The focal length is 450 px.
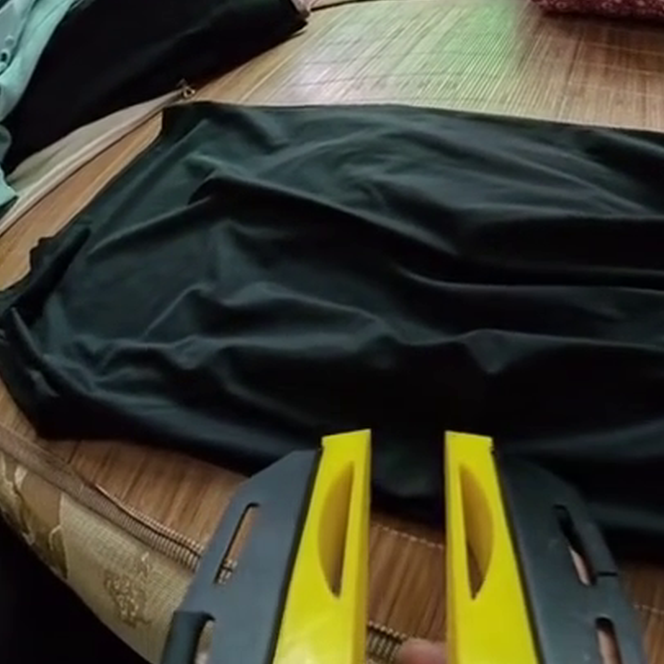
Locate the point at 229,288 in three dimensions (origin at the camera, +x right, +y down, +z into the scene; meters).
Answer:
(-0.066, -0.029, 0.298)

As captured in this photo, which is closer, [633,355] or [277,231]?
[633,355]

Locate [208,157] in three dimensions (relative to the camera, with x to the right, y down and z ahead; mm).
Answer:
(-124, -176, 448)

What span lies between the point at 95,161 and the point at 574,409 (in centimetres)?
70.8

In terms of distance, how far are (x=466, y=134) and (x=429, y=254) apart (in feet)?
0.40

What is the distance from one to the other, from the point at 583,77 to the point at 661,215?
0.26m

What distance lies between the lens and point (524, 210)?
0.749ft

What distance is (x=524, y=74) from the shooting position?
402mm

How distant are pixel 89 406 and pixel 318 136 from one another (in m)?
0.28

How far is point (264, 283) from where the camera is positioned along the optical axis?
288mm

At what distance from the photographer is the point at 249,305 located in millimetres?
276

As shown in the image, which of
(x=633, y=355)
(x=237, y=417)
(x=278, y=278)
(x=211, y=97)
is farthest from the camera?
(x=211, y=97)

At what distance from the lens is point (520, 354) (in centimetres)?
17.6

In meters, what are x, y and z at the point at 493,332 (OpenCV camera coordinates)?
(0.068, -0.002, 0.188)

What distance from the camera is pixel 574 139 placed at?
0.27m

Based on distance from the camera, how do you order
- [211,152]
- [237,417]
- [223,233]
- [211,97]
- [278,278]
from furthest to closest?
[211,97] → [211,152] → [223,233] → [278,278] → [237,417]

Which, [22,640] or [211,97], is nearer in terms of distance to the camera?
[22,640]

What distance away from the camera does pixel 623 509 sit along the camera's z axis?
0.448 ft

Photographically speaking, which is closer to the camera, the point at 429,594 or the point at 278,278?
the point at 429,594

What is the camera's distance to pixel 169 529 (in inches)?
8.37

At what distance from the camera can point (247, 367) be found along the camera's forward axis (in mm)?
242

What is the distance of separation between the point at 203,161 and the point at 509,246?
333mm

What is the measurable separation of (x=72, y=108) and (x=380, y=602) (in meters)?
0.82
